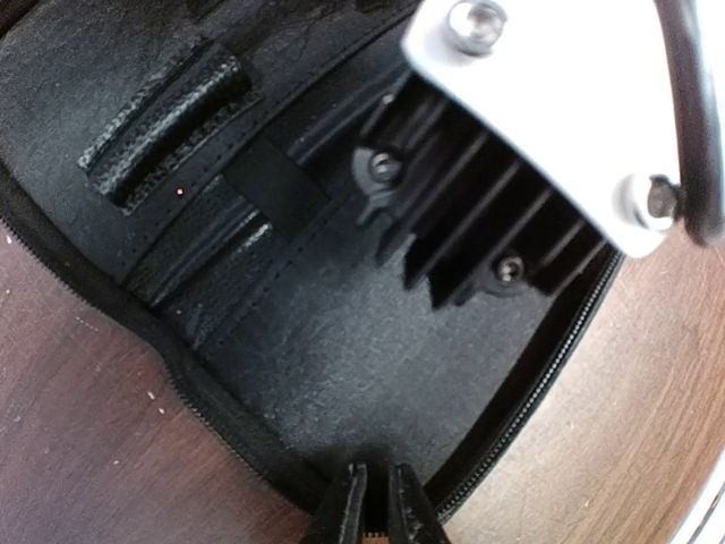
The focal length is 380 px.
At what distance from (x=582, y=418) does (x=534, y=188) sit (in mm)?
105

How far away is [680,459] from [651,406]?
0.110ft

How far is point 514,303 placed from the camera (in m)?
0.11

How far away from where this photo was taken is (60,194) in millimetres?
88

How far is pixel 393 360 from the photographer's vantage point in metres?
0.11

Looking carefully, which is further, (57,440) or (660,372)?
(660,372)

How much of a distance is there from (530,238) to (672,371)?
130 mm

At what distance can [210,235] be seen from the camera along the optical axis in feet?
0.34

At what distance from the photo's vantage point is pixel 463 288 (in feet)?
0.17

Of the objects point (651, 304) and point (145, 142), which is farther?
point (651, 304)

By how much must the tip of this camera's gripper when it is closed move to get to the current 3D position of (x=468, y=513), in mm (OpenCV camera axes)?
(29, 20, 10)

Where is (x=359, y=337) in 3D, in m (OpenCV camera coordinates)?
(-0.004, 0.015, 0.108)

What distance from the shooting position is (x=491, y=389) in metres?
0.11

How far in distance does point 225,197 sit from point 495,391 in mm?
100

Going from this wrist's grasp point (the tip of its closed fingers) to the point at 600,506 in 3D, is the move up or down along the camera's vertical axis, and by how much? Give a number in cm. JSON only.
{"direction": "down", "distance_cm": 2.9}

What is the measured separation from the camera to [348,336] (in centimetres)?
10.7

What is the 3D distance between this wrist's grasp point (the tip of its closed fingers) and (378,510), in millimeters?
16

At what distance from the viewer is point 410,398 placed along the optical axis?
0.352ft

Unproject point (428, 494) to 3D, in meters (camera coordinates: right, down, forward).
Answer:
(0.017, 0.065, 0.104)

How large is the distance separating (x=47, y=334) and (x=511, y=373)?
161 millimetres

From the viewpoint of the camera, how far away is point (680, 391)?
0.381 ft

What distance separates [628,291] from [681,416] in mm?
60

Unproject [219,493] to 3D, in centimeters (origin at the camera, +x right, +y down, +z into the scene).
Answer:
(-4.7, 6.5, 9.9)

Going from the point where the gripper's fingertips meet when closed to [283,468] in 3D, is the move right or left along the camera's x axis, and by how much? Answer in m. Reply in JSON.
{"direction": "left", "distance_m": 0.027}
